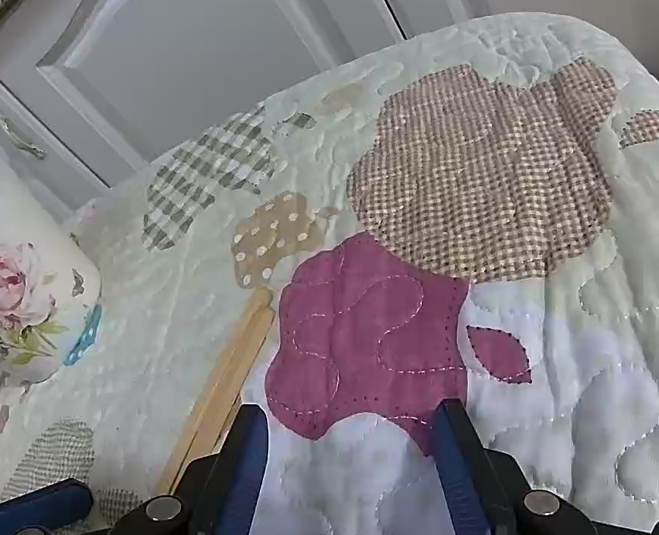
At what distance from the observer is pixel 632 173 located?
12.5 centimetres

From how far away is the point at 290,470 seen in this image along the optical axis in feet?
0.432

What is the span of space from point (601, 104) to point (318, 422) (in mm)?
152

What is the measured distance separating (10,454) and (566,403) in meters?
0.291

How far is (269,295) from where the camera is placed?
0.182 m

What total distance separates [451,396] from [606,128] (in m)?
0.109

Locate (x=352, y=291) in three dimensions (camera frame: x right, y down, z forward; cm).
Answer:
(0.8, 0.8, 16.1)

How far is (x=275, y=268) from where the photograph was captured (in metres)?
0.189

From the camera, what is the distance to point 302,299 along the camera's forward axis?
0.172 m

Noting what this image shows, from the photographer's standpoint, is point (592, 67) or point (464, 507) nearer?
point (464, 507)

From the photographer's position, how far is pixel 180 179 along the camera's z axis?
288mm

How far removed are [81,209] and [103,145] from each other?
0.241 metres

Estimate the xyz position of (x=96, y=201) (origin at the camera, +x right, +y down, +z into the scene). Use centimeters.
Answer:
(-19.4, -5.7, 35.4)

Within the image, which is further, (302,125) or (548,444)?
(302,125)

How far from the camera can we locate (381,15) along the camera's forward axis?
18.02 inches

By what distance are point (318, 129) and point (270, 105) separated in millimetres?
66

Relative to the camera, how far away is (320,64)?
50.4 centimetres

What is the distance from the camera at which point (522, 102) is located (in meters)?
0.174

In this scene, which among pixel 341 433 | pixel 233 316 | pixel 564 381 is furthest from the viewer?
pixel 233 316

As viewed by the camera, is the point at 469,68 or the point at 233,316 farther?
the point at 469,68

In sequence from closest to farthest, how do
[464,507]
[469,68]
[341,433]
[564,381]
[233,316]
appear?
[464,507]
[564,381]
[341,433]
[233,316]
[469,68]

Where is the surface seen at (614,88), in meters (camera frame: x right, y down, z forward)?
(0.110, -0.072, 0.149)

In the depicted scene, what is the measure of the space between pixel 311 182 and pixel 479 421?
5.28 inches
